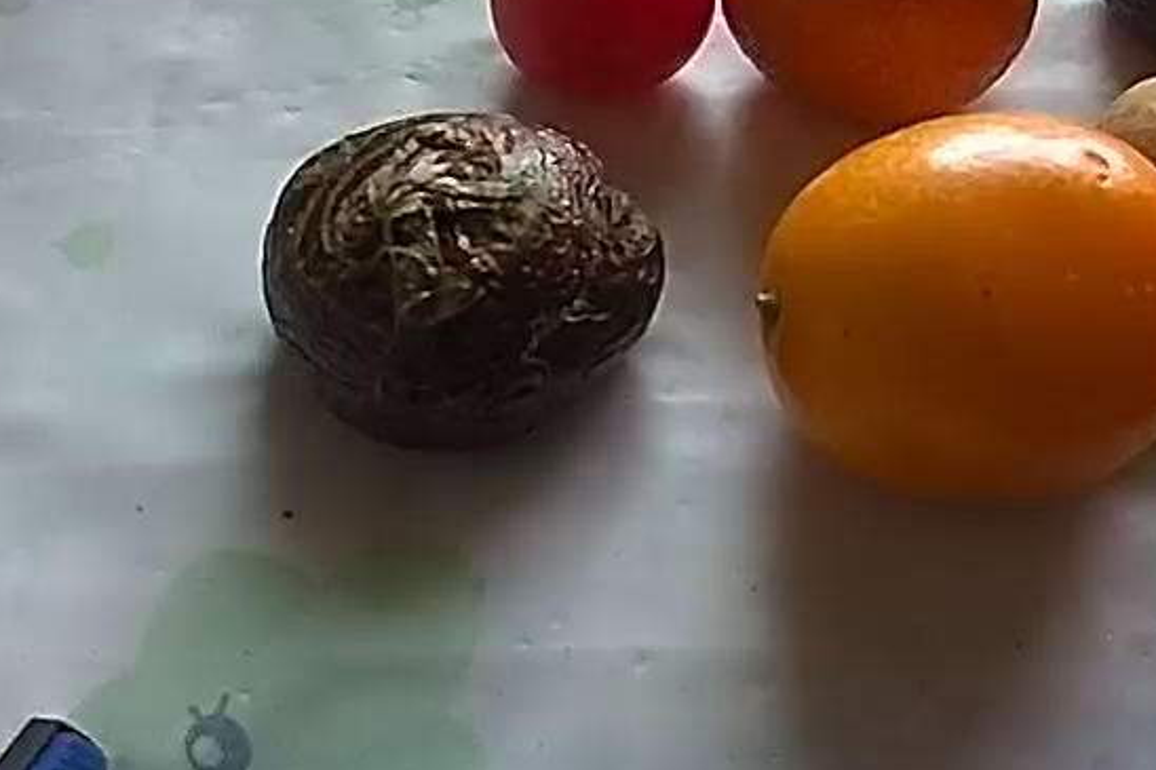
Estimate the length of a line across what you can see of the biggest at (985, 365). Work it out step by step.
True size: about 3.6 cm
Opposite edges: (985, 114), (985, 501)
Apparent size = 501 - 114 = 387 px
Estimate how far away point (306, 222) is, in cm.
12.9
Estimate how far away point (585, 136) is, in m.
0.161
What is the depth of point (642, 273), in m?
0.131
